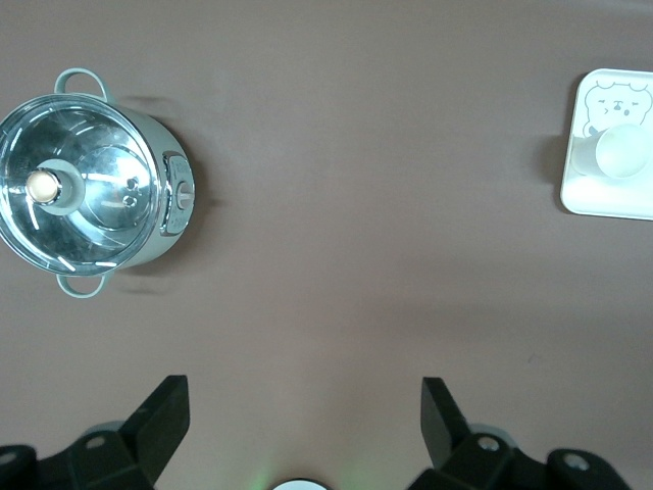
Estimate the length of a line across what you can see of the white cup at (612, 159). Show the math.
True size ≈ 6.8 cm
Opposite edges: (612, 128), (612, 178)
Size in the image = 178 - 128 = 50 px
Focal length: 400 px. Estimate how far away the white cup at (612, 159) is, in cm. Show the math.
Distance from the camera = focal length × true size / size in the image = 400 × 6.8 / 50 = 54.4 cm
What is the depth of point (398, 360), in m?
0.681
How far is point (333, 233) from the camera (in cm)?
65.5
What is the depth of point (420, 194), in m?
0.641
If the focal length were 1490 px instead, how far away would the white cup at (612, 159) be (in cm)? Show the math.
Distance from the camera = focal length × true size / size in the image = 1490 × 6.8 / 50 = 202.6 cm
